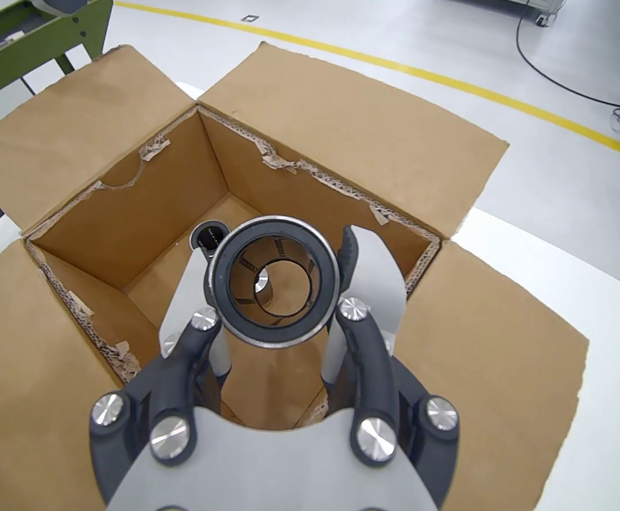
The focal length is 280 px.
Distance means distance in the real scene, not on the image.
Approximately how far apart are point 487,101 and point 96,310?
6.666 feet

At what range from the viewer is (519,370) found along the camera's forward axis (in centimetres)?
18.0

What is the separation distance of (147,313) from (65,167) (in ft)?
0.638

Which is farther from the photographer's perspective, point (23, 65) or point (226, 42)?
point (226, 42)

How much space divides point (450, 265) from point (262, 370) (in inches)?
9.04

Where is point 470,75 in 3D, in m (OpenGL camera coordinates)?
(0.995, 1.115, -1.680)

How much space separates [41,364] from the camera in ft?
0.559

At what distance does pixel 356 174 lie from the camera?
0.240 m

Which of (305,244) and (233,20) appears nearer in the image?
(305,244)

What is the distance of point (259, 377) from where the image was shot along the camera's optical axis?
0.311 meters

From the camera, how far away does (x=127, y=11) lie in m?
2.290

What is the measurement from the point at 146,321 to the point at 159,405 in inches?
12.44

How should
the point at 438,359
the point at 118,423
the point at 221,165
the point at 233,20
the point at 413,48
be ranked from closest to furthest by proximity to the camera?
the point at 118,423 < the point at 438,359 < the point at 221,165 < the point at 413,48 < the point at 233,20

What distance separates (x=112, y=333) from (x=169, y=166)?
19.8 cm

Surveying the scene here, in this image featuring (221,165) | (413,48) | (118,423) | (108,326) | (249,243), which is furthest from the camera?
(413,48)

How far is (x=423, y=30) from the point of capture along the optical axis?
1.946 m

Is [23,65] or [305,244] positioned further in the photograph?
[23,65]

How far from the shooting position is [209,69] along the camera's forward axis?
5.786 ft

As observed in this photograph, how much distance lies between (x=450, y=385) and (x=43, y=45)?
30.85 inches

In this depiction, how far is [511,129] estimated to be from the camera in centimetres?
145.2

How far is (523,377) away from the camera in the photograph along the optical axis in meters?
0.178

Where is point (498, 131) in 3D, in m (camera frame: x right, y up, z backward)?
(0.986, 0.652, -1.446)

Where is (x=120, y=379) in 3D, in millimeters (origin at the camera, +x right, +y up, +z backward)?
(-132, -87, -175)
